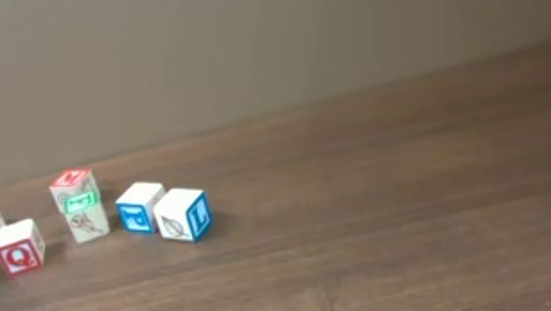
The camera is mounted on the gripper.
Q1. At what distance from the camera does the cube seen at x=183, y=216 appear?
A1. approximately 17.5in

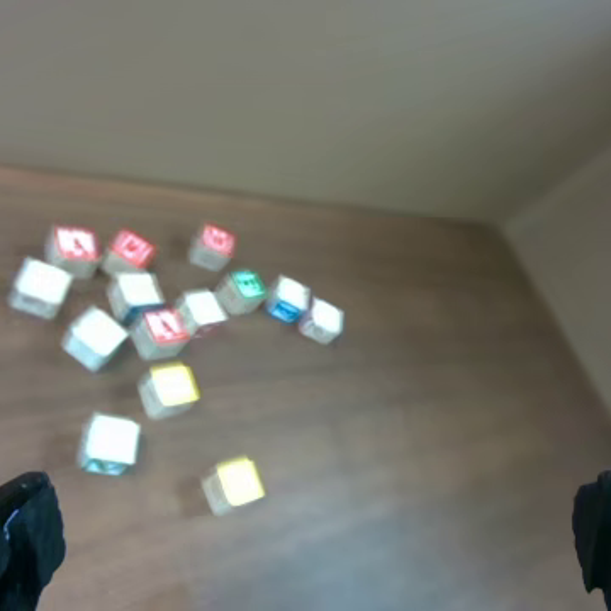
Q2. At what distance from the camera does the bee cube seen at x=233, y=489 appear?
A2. approximately 16.2in

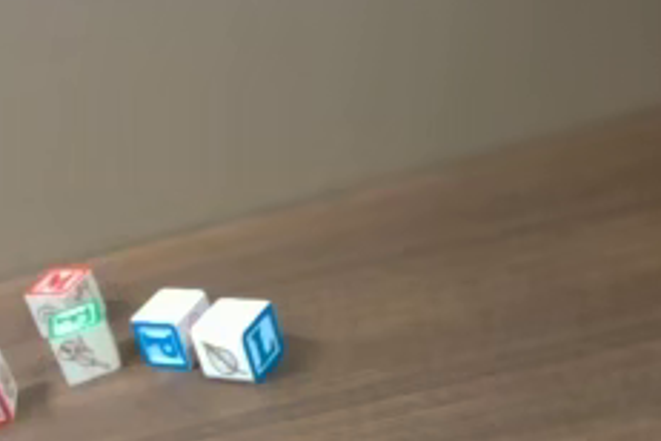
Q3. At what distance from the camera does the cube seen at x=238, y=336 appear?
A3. approximately 17.5in

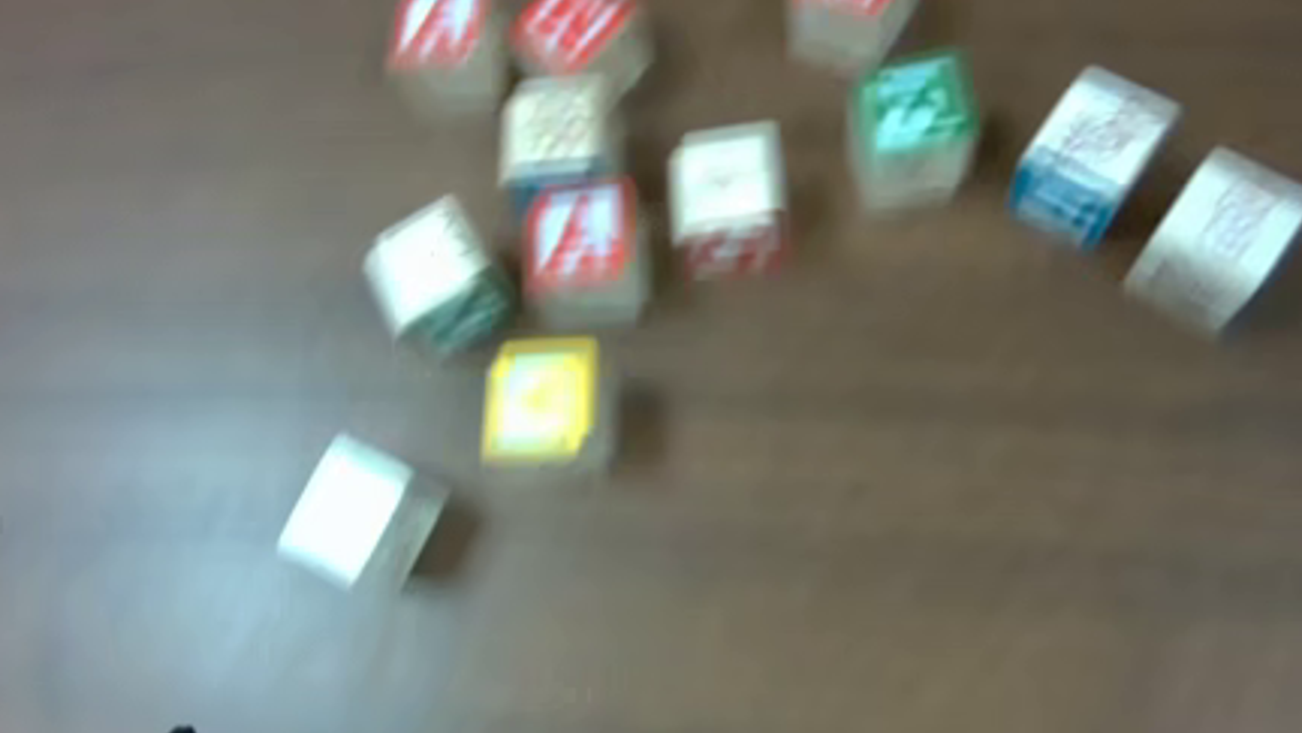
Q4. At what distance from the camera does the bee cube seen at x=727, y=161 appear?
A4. approximately 11.5in

